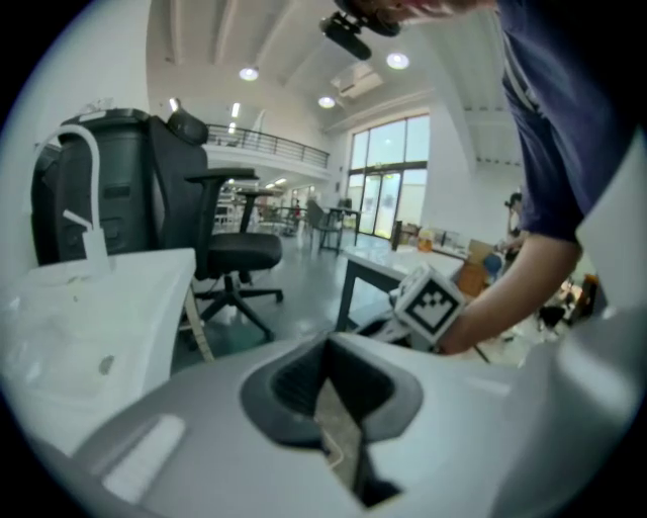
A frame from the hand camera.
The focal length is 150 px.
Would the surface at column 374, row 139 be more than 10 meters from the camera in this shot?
no

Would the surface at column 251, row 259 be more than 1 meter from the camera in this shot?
no

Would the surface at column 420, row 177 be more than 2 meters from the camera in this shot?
yes

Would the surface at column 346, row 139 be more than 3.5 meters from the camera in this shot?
yes

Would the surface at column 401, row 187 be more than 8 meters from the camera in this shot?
no

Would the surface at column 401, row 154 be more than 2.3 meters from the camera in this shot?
yes

